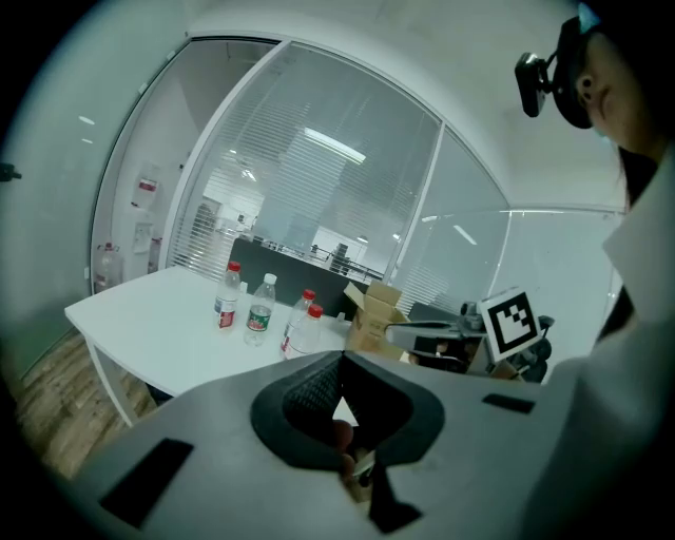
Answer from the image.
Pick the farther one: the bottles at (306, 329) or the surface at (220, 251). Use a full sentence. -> Seen from the camera, of the bottles at (306, 329) and the surface at (220, 251) the further one is the surface at (220, 251).
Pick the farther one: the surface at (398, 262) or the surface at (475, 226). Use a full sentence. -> Seen from the camera, of the surface at (398, 262) and the surface at (475, 226) the further one is the surface at (475, 226).
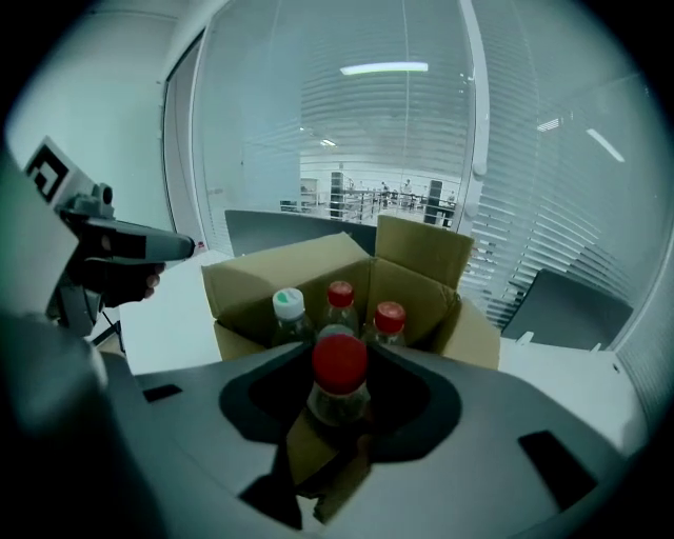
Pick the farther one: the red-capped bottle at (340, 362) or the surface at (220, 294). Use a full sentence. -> Seen from the camera, of the red-capped bottle at (340, 362) and the surface at (220, 294) the further one is the surface at (220, 294).
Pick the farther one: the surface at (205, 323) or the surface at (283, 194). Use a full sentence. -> Seen from the camera, of the surface at (205, 323) and the surface at (283, 194) the further one is the surface at (283, 194).
